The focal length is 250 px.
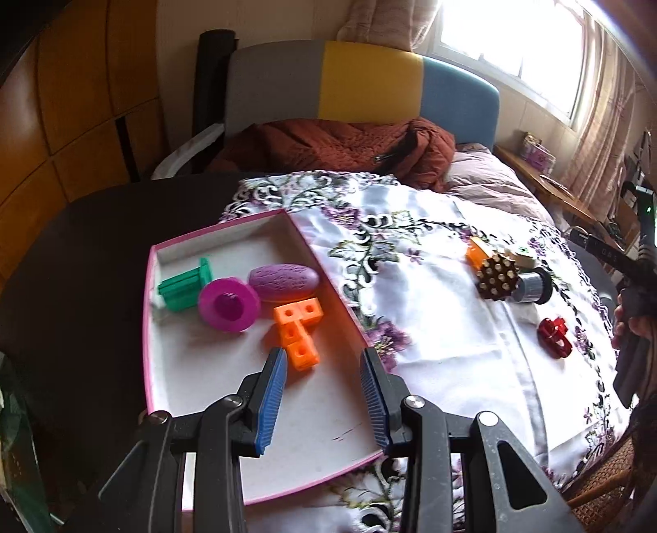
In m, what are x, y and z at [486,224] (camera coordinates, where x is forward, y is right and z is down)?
(0.417, 0.327, -0.125)

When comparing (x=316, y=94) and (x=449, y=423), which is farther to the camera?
(x=316, y=94)

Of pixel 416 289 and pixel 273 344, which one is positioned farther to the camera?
pixel 416 289

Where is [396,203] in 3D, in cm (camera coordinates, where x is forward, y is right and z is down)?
(40.7, 12.8, -14.4)

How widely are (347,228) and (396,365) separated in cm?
20.3

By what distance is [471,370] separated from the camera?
0.721ft

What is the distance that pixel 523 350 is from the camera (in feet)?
0.782

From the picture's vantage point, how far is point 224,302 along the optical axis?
0.727 feet

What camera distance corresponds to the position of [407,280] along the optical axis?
29.3 cm

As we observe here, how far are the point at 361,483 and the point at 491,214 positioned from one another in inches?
21.44

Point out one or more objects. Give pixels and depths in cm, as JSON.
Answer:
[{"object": "flowered cloth", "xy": [431, 328], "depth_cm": 25.2}, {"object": "orange block", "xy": [476, 252], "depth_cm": 32.7}]

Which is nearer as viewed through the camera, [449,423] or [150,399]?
[449,423]

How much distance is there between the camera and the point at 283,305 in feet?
0.837

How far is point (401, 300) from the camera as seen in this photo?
0.275 metres

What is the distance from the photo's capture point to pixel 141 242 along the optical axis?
32.0 cm

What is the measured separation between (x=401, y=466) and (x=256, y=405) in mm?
166

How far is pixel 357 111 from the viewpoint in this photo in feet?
2.492

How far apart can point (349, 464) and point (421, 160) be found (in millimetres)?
721
